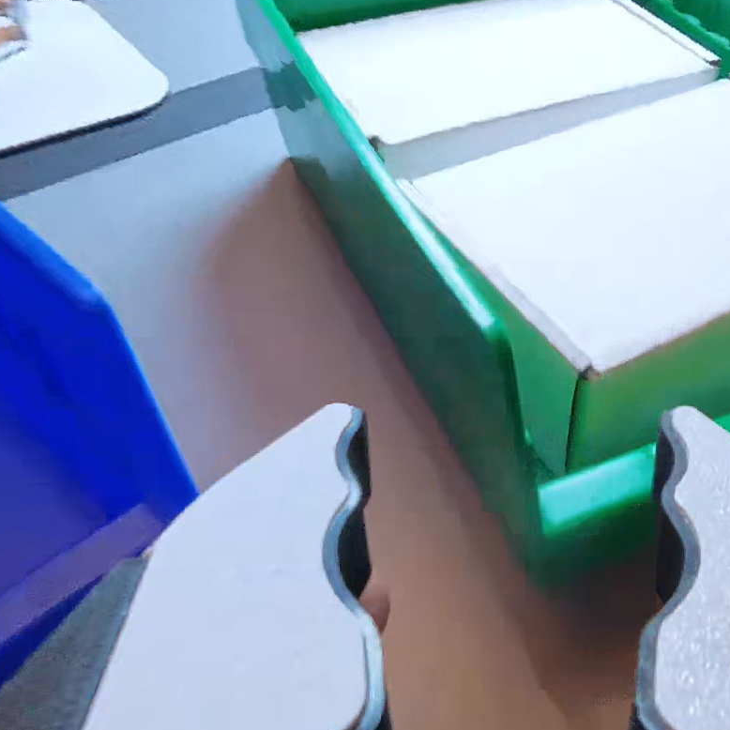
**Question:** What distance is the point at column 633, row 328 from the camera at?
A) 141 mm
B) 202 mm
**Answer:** B

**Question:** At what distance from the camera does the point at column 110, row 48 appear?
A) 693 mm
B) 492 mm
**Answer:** B

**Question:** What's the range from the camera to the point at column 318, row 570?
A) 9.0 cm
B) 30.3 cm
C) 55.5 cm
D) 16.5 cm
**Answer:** A

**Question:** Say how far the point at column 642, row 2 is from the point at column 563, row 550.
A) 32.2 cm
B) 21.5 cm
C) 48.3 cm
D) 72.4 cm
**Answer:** A

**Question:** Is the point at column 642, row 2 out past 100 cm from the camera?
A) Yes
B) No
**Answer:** B

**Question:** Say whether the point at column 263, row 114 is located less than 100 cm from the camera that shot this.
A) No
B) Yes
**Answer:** B

